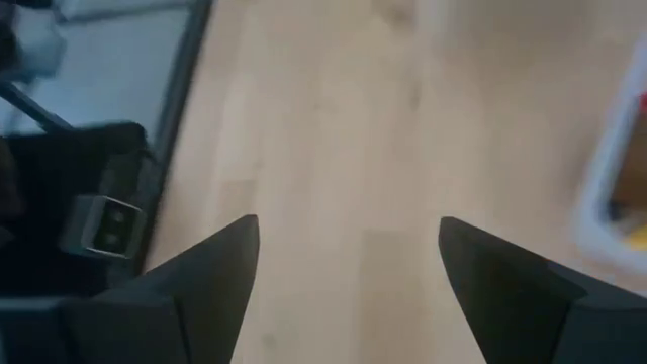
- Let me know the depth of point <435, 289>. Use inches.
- 9.5 inches
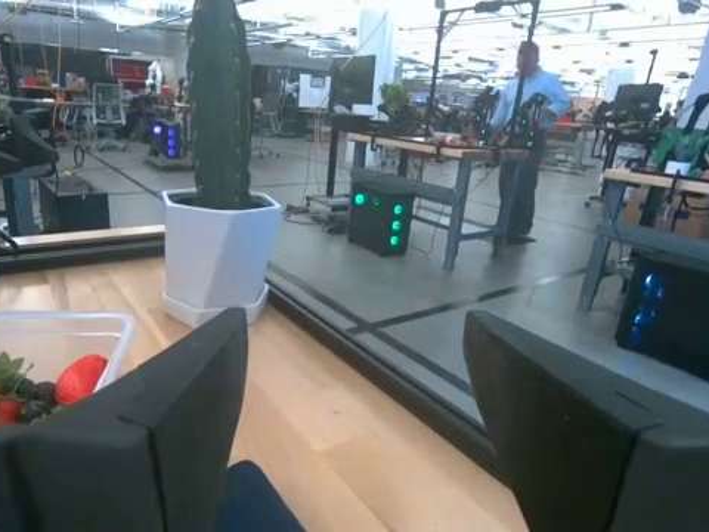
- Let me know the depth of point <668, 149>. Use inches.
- 95.7 inches
